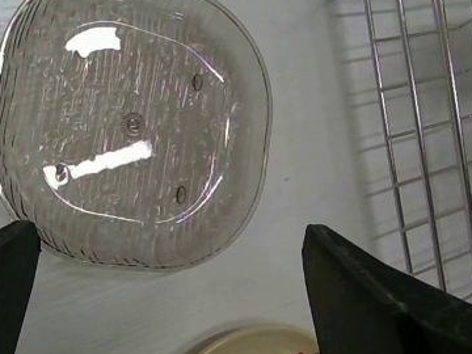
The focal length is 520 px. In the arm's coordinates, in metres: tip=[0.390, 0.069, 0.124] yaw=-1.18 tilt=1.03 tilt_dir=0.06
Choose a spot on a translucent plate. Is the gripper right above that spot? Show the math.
Translucent plate: at (130, 114)
Going straight down, the gripper lands at: (70, 224)
Offset right in the image: about 0.033 m
Offset up in the image: about 0.056 m
Image right, in the arm's axes = (cos(yaw), sin(yaw)) = (cos(-1.18), sin(-1.18)) = (0.381, -0.925)
Image up, in the arm's axes = (-sin(yaw), cos(yaw)) = (0.925, 0.381)
Move = offset right * image right + offset up * image up = 0.033 * (0.381, -0.925) + 0.056 * (0.925, 0.381) = (0.064, -0.009) m
Target = tip + move = (0.390, 0.069) + (0.064, -0.009) = (0.454, 0.060) m
Length of the move = sqrt(0.064^2 + (-0.009)^2) = 0.065 m
Lined up (within 0.02 m)? 0.065 >= 0.02, so no
